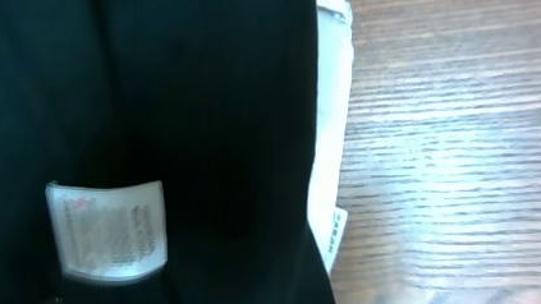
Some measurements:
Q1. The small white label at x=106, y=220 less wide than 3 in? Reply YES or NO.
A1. YES

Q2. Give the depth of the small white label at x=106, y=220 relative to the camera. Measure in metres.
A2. 0.113 m

